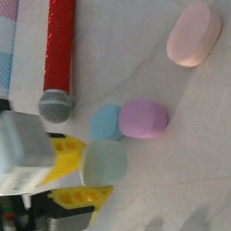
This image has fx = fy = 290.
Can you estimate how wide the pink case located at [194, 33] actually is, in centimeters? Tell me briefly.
The pink case located at [194, 33] measures 4 centimeters across.
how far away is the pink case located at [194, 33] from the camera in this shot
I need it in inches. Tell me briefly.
From the viewpoint of this photo, the pink case located at [194, 33] is 11 inches away.
